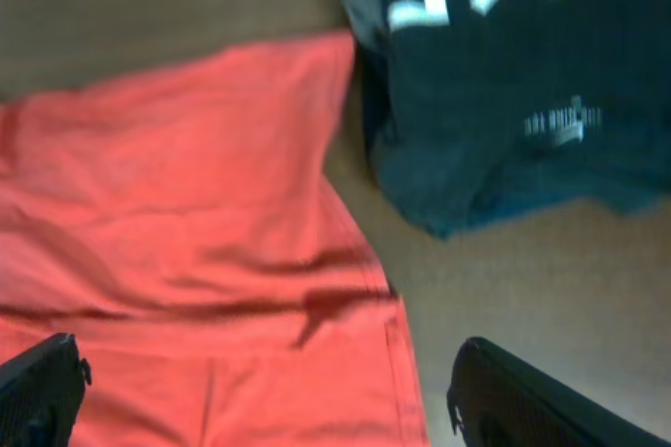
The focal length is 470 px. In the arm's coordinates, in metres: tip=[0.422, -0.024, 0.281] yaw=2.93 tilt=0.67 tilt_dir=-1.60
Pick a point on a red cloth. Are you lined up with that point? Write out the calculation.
Red cloth: pixel (117, 213)
Where the gripper would land, going straight down: (317, 316)
Error right in the picture ≈ -0.178 m
Error up in the picture ≈ 0.086 m
Picture right, in the arm's axes = (cos(yaw), sin(yaw)) = (cos(2.93), sin(2.93)) = (-0.978, 0.210)
Picture up, in the arm's axes = (-sin(yaw), cos(yaw)) = (-0.210, -0.978)
Move = error right × picture right + error up × picture up = -0.178 × (-0.978, 0.210) + 0.086 × (-0.210, -0.978) = (0.156, -0.121) m
Goal = tip + move = (0.422, -0.024) + (0.156, -0.121) = (0.578, -0.145) m
Distance to move = √(0.156² + (-0.121)²) = 0.197 m
Lined up (within 0.02 m)? 0.197 ≥ 0.02, so no
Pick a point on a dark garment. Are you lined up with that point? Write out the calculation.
Dark garment: pixel (551, 104)
Where the gripper would land, going straight down: (317, 316)
Error right in the picture ≈ 0.160 m
Error up in the picture ≈ 0.140 m
Picture right, in the arm's axes = (cos(yaw), sin(yaw)) = (cos(2.93), sin(2.93)) = (-0.978, 0.210)
Picture up, in the arm's axes = (-sin(yaw), cos(yaw)) = (-0.210, -0.978)
Move = error right × picture right + error up × picture up = 0.160 × (-0.978, 0.210) + 0.140 × (-0.210, -0.978) = (-0.186, -0.103) m
Goal = tip + move = (0.422, -0.024) + (-0.186, -0.103) = (0.236, -0.127) m
Distance to move = √((-0.186)² + (-0.103)²) = 0.213 m
Lined up (within 0.02 m)? 0.213 ≥ 0.02, so no
